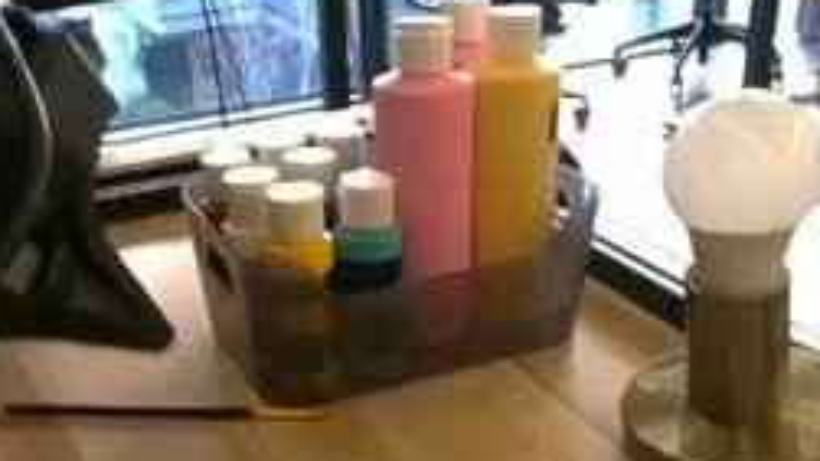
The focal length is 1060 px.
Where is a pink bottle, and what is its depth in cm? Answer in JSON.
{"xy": [426, 158], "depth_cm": 51.6}
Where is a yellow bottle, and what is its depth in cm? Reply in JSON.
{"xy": [514, 135], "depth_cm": 52.2}
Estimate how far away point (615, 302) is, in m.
0.602
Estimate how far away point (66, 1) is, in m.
1.158
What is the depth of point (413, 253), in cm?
53.3
